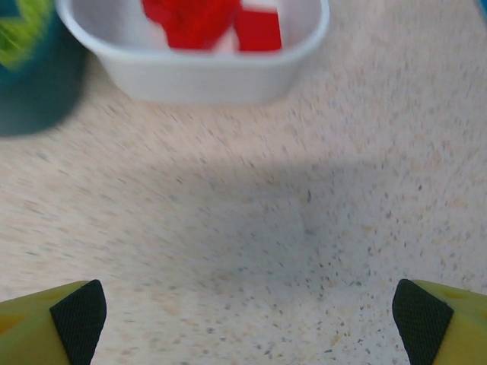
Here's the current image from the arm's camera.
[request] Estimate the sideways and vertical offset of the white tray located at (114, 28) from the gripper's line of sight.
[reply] 4.2 in left and 3.2 in up
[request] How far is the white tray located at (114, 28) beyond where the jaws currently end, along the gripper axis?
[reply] 7.8 in
